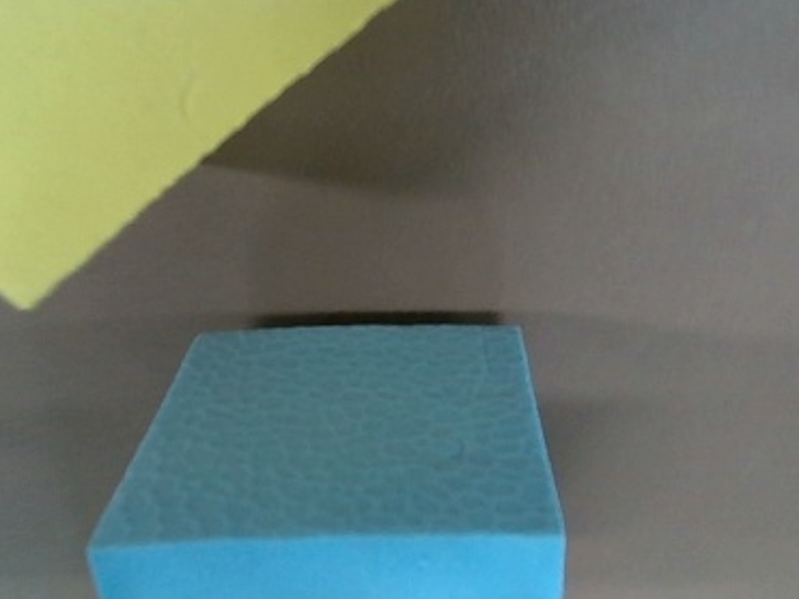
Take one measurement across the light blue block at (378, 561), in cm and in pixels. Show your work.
Actual size ≈ 5.8 cm
Edge pixels: (91, 561), (563, 561)
Size in pixels = 563 − 91 = 472 px
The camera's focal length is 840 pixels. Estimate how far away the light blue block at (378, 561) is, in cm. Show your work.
Distance = focal length × actual size ÷ size in pixels = 840 × 5.8 ÷ 472 = 10.3 cm
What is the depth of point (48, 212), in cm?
9.0
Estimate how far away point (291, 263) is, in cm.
15.6
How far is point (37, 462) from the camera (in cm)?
17.7
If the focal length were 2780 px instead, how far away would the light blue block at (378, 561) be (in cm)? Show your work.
Distance = focal length × actual size ÷ size in pixels = 2780 × 5.8 ÷ 472 = 34.2 cm
